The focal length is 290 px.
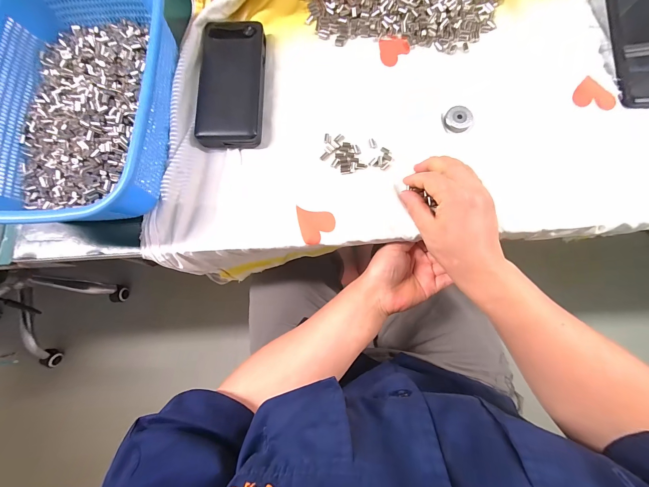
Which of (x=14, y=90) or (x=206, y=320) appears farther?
(x=206, y=320)

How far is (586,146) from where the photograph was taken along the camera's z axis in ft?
1.02

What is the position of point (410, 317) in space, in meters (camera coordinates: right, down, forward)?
(0.133, 0.115, 0.442)

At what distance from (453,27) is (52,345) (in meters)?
1.55

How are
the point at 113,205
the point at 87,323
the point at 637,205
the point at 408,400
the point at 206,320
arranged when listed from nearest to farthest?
the point at 408,400
the point at 113,205
the point at 637,205
the point at 87,323
the point at 206,320

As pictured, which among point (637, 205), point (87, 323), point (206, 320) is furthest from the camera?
point (206, 320)

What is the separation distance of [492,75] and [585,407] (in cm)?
34.3

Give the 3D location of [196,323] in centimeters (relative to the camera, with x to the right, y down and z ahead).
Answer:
(-70.3, 44.0, 156.5)

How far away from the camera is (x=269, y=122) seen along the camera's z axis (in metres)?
0.35

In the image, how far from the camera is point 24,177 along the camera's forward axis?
33.4cm

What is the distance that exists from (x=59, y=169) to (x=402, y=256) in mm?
394

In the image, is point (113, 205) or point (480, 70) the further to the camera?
point (480, 70)

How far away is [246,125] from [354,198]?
0.486ft

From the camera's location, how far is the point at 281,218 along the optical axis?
1.055 ft

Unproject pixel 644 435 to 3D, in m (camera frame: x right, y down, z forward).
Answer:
(0.226, 0.136, 0.202)

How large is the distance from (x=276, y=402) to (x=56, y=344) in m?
1.36

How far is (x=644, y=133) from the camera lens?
30.8 centimetres

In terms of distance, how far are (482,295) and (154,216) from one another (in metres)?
0.35

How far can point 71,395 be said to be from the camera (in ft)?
4.32

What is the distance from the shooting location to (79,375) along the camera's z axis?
4.127ft

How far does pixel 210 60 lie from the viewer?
0.34 metres

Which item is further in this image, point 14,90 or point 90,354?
point 90,354

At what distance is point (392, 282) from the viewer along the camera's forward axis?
1.041ft
